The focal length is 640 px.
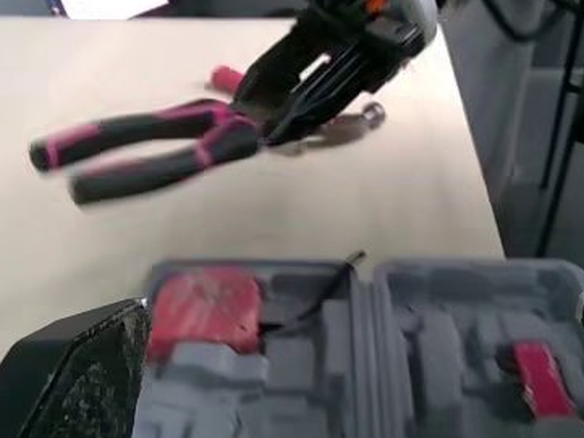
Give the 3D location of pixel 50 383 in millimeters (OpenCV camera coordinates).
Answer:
(-26, 18, 68)

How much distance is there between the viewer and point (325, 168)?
0.48 metres

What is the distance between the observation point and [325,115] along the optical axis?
0.33m

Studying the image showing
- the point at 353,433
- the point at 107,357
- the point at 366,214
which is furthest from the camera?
the point at 366,214

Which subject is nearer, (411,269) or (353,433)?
(353,433)

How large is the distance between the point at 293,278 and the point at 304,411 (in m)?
0.09

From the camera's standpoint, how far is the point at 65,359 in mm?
72

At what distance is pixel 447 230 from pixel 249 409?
0.625ft

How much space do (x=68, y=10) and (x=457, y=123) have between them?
72.3 cm

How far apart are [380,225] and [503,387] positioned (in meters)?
0.15

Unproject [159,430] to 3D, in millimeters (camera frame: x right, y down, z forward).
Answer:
(-56, 91, 270)

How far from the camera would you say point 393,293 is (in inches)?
13.52

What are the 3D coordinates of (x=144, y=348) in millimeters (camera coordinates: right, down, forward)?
(-23, 21, 101)

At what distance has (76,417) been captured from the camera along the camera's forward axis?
0.236 ft

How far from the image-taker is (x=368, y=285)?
342 mm

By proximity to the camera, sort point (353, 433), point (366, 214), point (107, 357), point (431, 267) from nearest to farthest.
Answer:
point (107, 357) < point (353, 433) < point (431, 267) < point (366, 214)

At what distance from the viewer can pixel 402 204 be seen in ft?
1.43

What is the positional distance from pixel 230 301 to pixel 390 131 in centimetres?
24.6

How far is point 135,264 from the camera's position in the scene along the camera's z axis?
0.38 m

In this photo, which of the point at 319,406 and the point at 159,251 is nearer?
the point at 319,406

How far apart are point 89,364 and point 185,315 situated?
250mm

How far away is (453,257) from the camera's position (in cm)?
35.5

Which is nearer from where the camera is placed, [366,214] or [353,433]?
[353,433]
